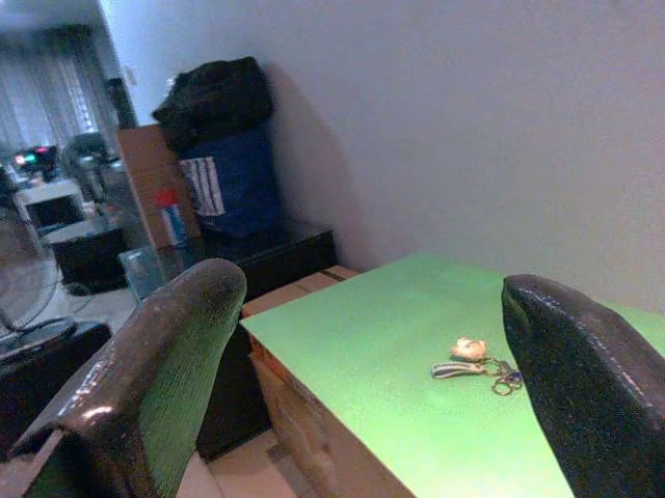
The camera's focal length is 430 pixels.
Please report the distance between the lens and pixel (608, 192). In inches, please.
Roughly 21.5 in.
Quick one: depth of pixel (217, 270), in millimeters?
Roughly 95 mm.
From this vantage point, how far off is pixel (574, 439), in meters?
Roughly 0.077 m.
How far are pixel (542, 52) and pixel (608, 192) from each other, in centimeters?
Roughly 20.0 cm.
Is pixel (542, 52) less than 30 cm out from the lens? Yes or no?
No.
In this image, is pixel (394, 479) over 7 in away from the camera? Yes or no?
Yes.
